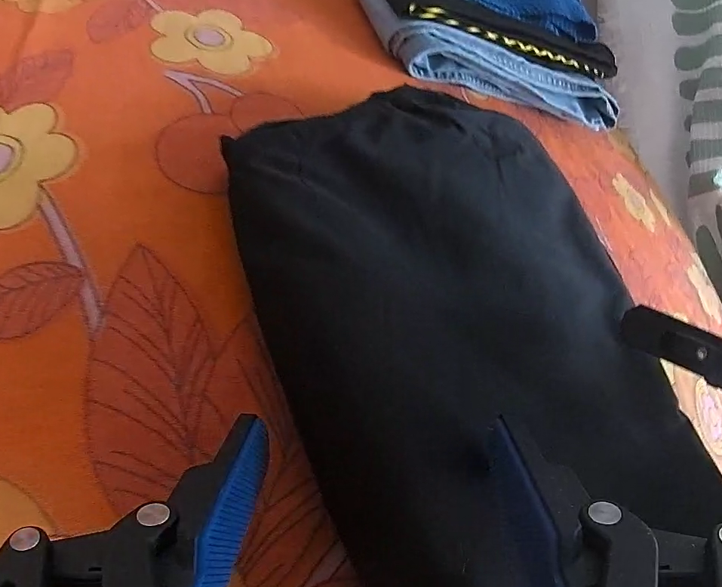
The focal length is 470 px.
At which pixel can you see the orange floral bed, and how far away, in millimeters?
[11,270], 118 millimeters

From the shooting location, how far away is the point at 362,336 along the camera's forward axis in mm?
134

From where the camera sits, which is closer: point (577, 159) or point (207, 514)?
point (207, 514)

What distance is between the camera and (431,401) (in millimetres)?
133

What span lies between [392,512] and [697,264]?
45.9 cm

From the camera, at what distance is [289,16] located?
0.851 feet

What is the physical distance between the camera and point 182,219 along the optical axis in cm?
15.6

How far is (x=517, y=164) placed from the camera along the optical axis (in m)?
0.206

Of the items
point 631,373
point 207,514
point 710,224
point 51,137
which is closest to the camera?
point 207,514

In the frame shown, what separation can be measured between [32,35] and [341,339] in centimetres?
21.8

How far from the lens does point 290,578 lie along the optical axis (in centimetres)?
11.4

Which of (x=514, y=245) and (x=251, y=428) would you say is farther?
(x=514, y=245)

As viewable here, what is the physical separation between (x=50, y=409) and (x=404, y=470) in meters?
0.101

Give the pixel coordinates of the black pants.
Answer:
(434, 285)

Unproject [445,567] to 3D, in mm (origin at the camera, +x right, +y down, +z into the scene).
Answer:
(21, 71, 104)

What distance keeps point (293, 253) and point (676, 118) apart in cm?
56.4

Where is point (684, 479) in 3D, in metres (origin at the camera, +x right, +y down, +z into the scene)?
(0.140, 0.080, 0.153)

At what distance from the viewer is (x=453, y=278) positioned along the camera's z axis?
162 millimetres

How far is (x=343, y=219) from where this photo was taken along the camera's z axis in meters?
0.153
